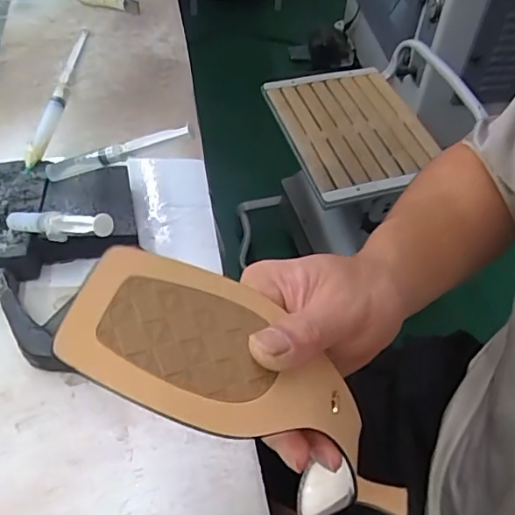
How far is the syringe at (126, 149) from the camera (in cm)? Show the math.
Edges: (45, 174), (189, 132)
True size ≈ 13.8 cm
Size in pixels = √((189 - 45)² + (174 - 132)²) = 150 px
Focal length ≈ 540 px
Distance from the camera = focal length × true size / size in pixels = 540 × 13.8 / 150 = 49.7 cm
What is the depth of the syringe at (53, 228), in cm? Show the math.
Edges: (6, 225), (114, 229)
True size ≈ 8.5 cm
Size in pixels = √((114 - 6)² + (229 - 225)²) = 108 px
Distance from the camera = focal length × true size / size in pixels = 540 × 8.5 / 108 = 42.5 cm
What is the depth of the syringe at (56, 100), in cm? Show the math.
Edges: (88, 34), (26, 171)
True size ≈ 15.1 cm
Size in pixels = √((88 - 26)² + (171 - 34)²) = 150 px
Distance from the camera = focal length × true size / size in pixels = 540 × 15.1 / 150 = 54.4 cm
